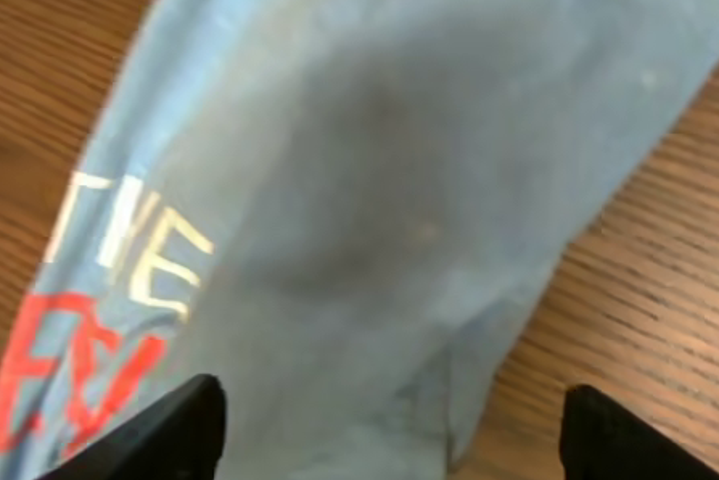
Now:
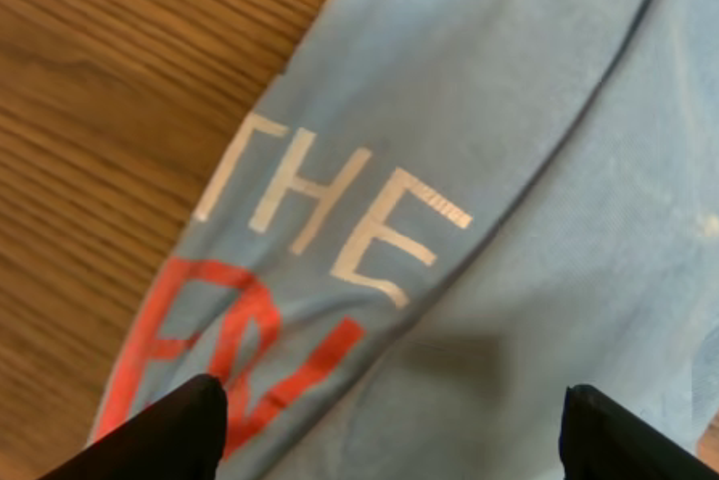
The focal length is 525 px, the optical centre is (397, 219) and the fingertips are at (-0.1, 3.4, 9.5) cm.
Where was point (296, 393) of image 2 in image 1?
[123, 400]
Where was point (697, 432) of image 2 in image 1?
[457, 423]
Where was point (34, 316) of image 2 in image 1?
out of view
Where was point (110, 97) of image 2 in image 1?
[7, 167]
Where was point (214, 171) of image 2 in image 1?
[55, 222]
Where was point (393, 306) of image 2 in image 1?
[182, 322]
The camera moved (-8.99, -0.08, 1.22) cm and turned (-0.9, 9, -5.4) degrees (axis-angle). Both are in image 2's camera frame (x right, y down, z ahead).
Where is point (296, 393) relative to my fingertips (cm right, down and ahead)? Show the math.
In image 1: (123, 400)
Lens distortion: small
Without the rotation = (123, 400) rotated by (0.9, -9, 5.4) degrees = (-8, 376)
Disparity in x = -8 - 296 = -304 px
Pixels from centre = -8 - 397 = -405 px
Depth = (focal length * move right - pixels from centre * move ahead) / disparity = (525 * (-8.99) - (-405) * 1.22) / (-304) = (-4719.75 - (-494.1)) / (-304) = -4225.65 / (-304) = 13.9 cm
Right of the camera = (x - centre x) * depth / focal length = (296 - 397) * 13.9 / 525 = -2.7 cm
Down from the camera = (y - centre y) * depth / focal length = (393 - 219) * 13.9 / 525 = 4.6 cm
From the fingertips = (right, down, depth) - fingertips = (-2.7, 4.6, 13.9) - (-0.1, 3.4, 9.5) = (-2.6, 1.2, 4.4) cm
Between the fingers? no
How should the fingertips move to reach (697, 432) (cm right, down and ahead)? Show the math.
In image 1: (457, 423)
Lens distortion: small
Without the rotation = (457, 423) rotated by (0.9, -9, 5.4) degrees = (355, 414)
Disparity in x = 355 - 697 = -342 px
Pixels from centre = 355 - 397 = -42 px
Depth = (focal length * move right - pixels from centre * move ahead) / disparity = (525 * (-8.99) - (-42) * 1.22) / (-342) = (-4719.75 - (-51.24)) / (-342) = -4668.51 / (-342) = 13.7 cm
Right of the camera = (x - centre x) * depth / focal length = (697 - 397) * 13.7 / 525 = 7.8 cm
Down from the camera = (y - centre y) * depth / focal length = (432 - 219) * 13.7 / 525 = 5.6 cm
From the fingertips = (right, down, depth) - fingertips = (7.8, 5.6, 13.7) - (-0.1, 3.4, 9.5) = (7.9, 2.2, 4.2) cm
Between the fingers? no
